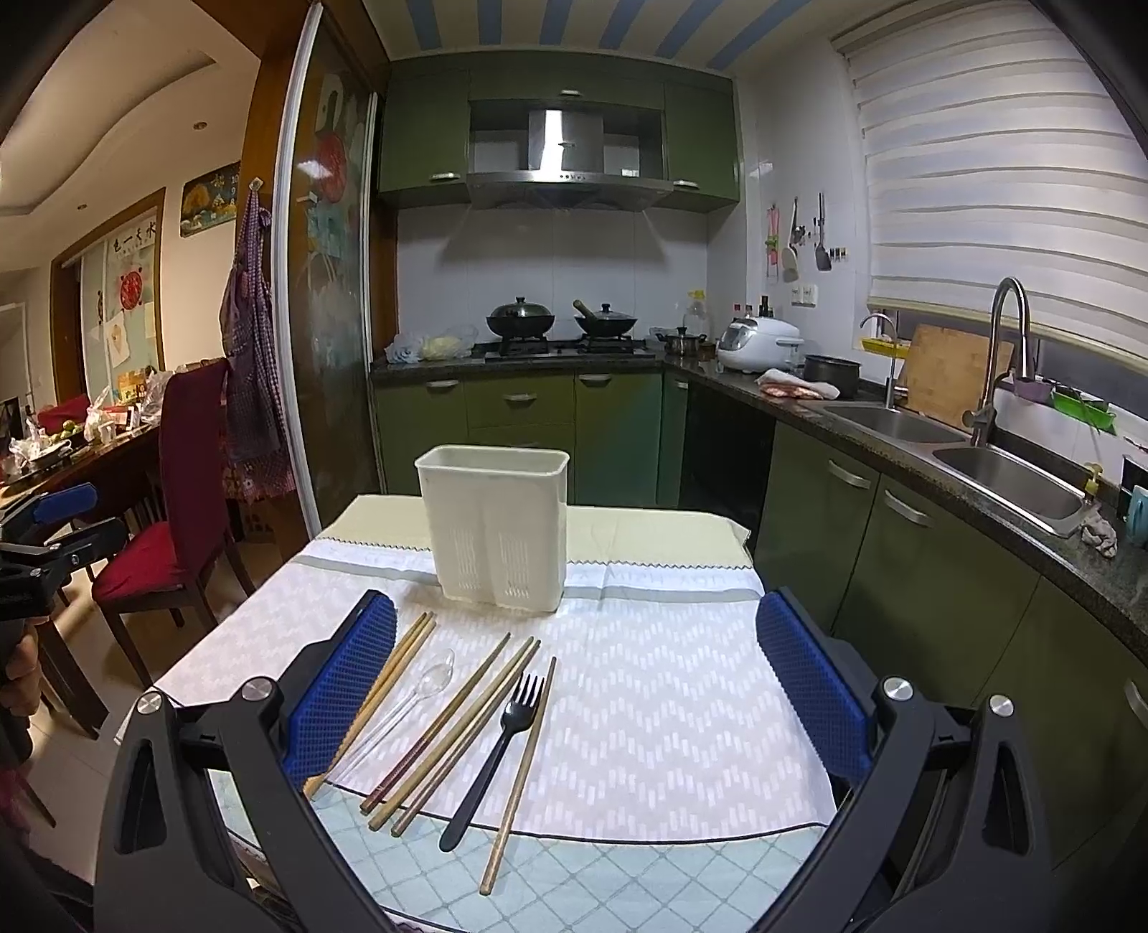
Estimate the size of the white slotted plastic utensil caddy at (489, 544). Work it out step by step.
Physical span ≈ 16.5 cm
Edge pixels: (488, 602), (492, 447)
Span in pixels = √((492 - 488)² + (602 - 447)²) = 155 px
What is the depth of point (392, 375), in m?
1.77
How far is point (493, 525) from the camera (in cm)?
41.5
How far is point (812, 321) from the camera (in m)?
1.58
